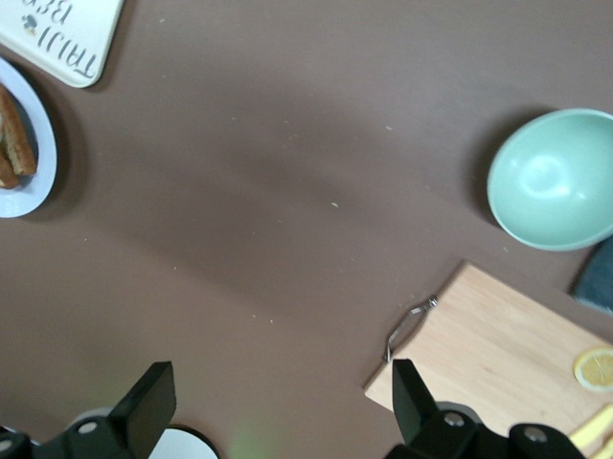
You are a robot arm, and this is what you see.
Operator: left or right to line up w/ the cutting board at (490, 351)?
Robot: right
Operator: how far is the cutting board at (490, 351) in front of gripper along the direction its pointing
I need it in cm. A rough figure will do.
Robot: 28
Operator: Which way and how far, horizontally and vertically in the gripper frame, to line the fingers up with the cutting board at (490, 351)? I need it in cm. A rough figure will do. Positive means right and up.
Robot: 24, -13
